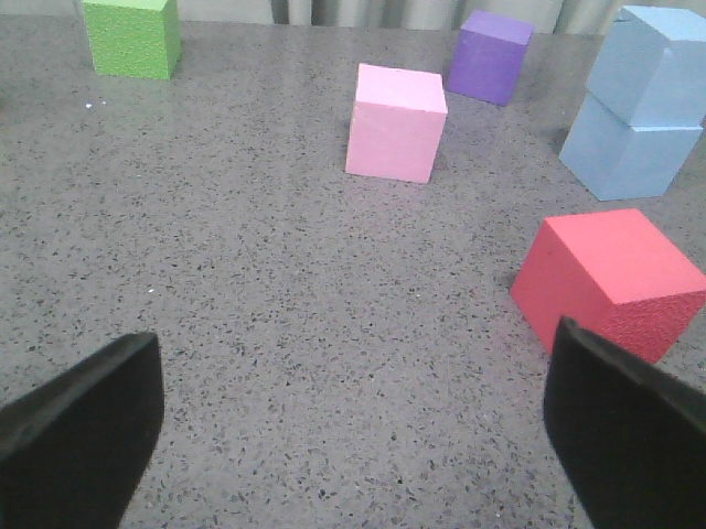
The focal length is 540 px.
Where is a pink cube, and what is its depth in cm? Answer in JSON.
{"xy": [400, 110], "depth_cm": 36.1}
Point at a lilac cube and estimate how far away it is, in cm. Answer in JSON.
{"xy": [493, 41], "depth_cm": 47.9}
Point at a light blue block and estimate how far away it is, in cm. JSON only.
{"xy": [621, 160], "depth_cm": 38.8}
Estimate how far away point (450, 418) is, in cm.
25.7
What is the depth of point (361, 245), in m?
0.340
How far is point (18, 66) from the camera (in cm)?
45.3
